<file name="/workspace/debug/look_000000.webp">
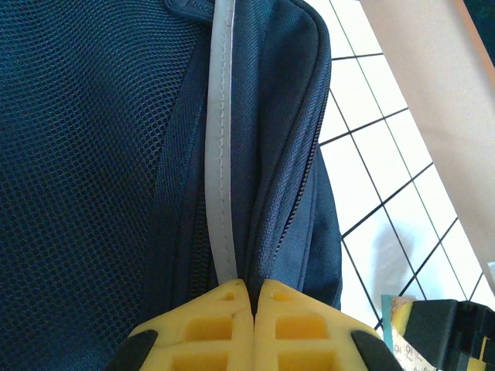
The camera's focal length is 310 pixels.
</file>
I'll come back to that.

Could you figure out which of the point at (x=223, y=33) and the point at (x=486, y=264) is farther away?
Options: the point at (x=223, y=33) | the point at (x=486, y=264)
the point at (x=486, y=264)
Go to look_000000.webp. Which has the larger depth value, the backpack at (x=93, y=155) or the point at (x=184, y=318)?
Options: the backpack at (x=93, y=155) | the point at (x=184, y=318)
the backpack at (x=93, y=155)
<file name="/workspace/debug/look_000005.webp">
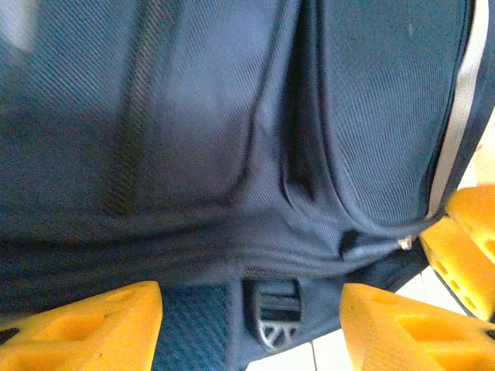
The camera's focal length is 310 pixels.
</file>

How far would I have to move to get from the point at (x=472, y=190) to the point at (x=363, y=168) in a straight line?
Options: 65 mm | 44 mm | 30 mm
65 mm
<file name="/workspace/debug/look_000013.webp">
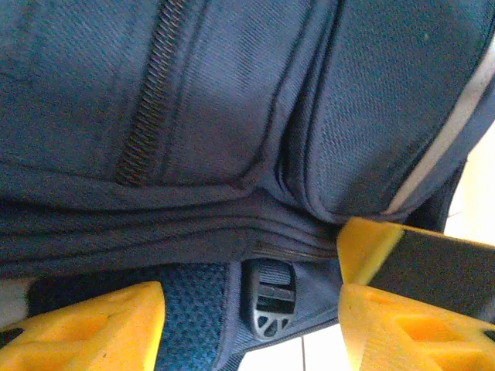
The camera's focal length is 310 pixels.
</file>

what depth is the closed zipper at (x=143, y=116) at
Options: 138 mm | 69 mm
69 mm
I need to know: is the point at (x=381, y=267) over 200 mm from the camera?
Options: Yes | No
No
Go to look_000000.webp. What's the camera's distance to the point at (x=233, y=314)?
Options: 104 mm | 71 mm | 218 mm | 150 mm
71 mm
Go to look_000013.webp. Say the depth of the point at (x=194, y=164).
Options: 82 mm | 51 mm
82 mm
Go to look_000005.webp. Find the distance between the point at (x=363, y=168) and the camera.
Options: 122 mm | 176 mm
122 mm
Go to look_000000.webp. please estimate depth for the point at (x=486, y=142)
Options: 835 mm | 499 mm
499 mm
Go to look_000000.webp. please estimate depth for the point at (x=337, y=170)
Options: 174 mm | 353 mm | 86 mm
353 mm
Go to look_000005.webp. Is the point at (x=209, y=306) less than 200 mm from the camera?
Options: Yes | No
Yes
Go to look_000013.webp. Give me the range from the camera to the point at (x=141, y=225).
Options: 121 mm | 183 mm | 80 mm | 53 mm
80 mm
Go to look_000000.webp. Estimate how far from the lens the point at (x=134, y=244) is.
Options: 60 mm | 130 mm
130 mm
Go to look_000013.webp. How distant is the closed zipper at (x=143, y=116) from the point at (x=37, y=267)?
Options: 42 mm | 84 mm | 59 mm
42 mm
